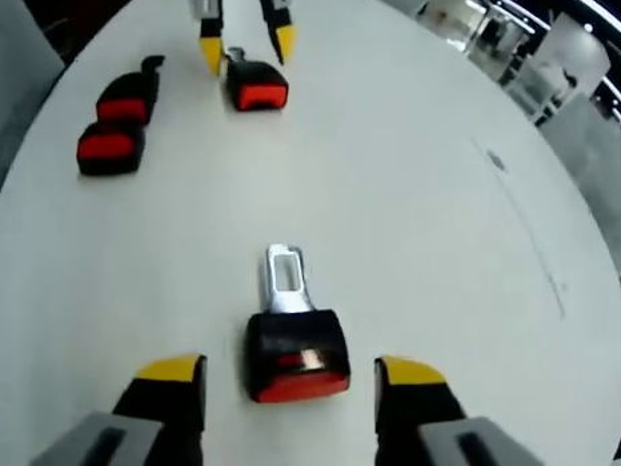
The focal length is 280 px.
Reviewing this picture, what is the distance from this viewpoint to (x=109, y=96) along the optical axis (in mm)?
169

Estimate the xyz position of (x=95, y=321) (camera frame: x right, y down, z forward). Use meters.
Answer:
(-0.123, 0.052, 0.122)

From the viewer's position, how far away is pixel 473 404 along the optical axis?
16.2 centimetres

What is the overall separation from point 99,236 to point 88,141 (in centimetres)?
6.9

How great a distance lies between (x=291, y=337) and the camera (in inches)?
5.25

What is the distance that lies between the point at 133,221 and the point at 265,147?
124 millimetres

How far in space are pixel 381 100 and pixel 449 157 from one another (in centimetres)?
11.6

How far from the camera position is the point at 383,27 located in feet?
2.145

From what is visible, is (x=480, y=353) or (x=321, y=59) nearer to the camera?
(x=480, y=353)

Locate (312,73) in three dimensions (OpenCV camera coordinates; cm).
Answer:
(0.8, -20.8, 32.9)

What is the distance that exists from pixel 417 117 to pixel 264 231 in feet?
0.940

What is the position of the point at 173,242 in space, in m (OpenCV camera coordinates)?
(-0.086, 0.006, 0.163)

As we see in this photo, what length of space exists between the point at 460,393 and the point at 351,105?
1.014ft

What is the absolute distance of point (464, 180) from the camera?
0.985 ft

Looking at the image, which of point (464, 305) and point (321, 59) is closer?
point (464, 305)

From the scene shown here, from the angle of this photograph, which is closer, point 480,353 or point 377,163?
point 480,353

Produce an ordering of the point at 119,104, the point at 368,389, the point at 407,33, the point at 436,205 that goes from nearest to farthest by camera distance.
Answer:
1. the point at 368,389
2. the point at 119,104
3. the point at 436,205
4. the point at 407,33

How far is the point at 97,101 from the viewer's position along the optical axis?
16.4cm

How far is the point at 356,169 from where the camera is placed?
9.68 inches

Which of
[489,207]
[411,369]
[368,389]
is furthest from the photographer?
[489,207]

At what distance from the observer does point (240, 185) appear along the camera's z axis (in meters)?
0.201

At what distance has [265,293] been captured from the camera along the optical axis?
165 mm

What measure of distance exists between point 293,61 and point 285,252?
11.61 inches
